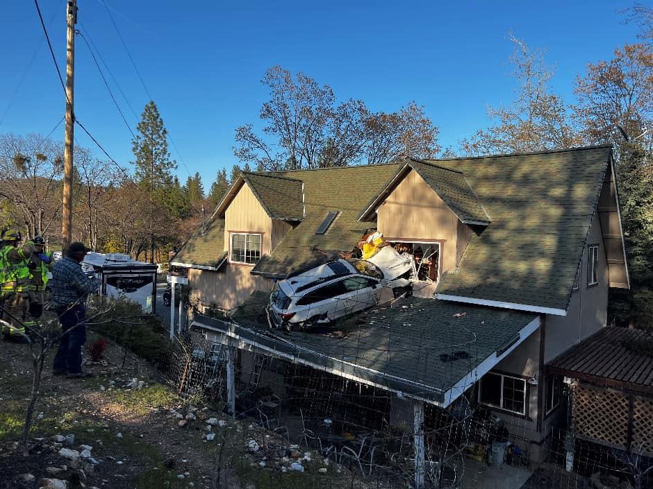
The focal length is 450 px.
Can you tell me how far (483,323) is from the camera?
1035 cm

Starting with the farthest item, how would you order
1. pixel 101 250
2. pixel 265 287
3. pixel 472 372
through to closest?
pixel 101 250
pixel 265 287
pixel 472 372

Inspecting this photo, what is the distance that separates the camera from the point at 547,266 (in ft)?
36.0

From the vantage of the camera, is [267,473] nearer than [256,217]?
Yes

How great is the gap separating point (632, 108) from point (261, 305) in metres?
27.5

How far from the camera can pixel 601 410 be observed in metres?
10.4

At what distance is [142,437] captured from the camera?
265 inches

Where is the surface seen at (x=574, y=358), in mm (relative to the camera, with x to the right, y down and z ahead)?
(6326, 2929, 11489)

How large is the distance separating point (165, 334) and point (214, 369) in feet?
22.7

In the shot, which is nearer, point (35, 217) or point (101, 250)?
point (35, 217)

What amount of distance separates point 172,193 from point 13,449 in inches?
2194

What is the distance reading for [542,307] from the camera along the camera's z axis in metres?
10.1

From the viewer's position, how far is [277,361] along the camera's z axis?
13.6 m

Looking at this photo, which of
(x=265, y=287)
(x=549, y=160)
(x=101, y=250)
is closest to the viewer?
(x=549, y=160)

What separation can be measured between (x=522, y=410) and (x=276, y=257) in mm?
9756

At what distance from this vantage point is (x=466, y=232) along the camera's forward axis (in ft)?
42.3

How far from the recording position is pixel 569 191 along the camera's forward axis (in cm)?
1260

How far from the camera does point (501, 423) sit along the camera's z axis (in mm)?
10940

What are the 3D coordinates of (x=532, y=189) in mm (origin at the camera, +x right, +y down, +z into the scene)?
(6149, -1658, 13426)

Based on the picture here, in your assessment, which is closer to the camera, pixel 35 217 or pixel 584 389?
pixel 584 389

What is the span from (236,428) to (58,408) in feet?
9.23

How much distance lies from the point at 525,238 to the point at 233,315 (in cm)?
839

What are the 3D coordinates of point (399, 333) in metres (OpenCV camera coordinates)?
(1.67, 2.06, 10.31)
